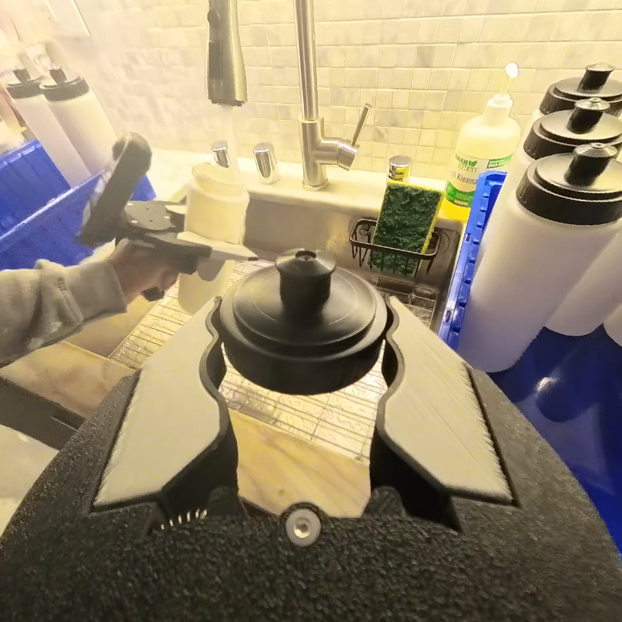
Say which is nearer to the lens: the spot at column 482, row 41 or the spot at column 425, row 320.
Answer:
The spot at column 482, row 41
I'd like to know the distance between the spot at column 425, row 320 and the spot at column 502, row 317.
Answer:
Approx. 327 mm
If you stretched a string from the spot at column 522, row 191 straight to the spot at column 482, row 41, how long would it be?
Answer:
Approx. 380 mm
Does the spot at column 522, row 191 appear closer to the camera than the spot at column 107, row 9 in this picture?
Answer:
Yep
